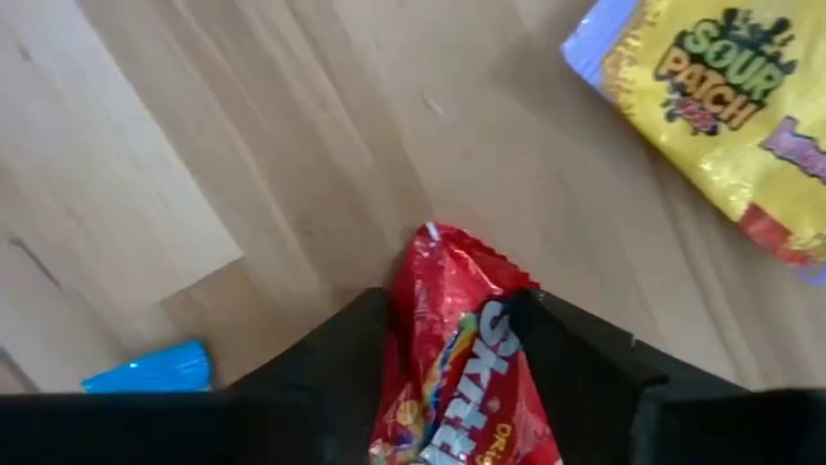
- Sideways and up-down adjustment to point the claw at the red wrapped candy packet at x=458, y=368? Use a full sentence.
- Along its own axes, the gripper should go toward the red wrapped candy packet at x=458, y=368 by 0.002 m to the left and 0.007 m down.
